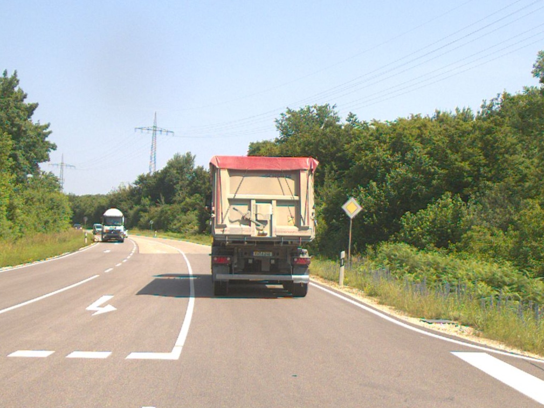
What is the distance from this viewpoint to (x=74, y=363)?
10.5 meters

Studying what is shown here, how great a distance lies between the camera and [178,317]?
54.7ft

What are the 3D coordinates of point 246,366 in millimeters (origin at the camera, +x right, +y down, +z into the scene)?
(-312, 1899, 10630)

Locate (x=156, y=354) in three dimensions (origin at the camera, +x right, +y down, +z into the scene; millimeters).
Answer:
(-1521, 1892, 11400)

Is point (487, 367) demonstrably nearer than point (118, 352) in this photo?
Yes

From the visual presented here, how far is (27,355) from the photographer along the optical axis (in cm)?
1118

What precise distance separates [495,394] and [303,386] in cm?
200

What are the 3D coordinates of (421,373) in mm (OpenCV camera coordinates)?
(1801, 1936, 10384)

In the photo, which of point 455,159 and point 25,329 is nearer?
point 25,329

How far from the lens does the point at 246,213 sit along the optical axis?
20.9 meters

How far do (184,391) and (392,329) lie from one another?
7.07 metres

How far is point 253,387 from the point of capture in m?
9.04

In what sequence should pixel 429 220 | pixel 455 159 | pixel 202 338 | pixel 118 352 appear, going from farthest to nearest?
pixel 455 159 > pixel 429 220 > pixel 202 338 > pixel 118 352

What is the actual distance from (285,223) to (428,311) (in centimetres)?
422

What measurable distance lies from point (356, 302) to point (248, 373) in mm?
11390

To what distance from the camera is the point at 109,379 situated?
9.40 metres

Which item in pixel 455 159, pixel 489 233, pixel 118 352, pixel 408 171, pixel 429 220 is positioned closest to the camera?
pixel 118 352

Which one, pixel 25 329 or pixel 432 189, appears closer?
pixel 25 329

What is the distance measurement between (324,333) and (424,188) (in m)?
37.1

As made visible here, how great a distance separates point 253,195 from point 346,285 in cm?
829

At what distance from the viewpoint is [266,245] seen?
22.3 m

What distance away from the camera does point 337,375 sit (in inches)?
392

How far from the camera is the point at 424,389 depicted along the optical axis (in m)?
9.11
